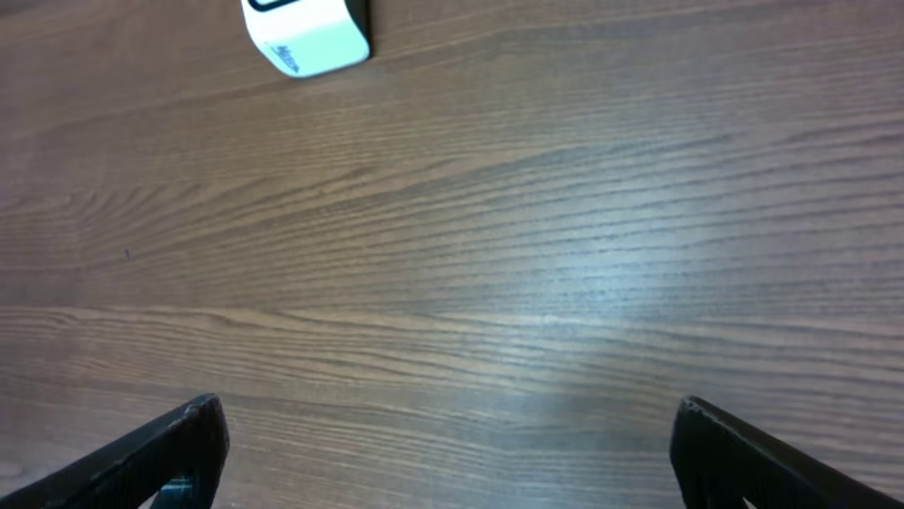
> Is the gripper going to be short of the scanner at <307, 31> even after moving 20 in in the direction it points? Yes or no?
No
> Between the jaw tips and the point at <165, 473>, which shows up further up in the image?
The jaw tips
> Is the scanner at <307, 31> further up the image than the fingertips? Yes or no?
Yes
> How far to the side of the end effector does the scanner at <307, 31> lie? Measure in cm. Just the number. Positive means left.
+11.4
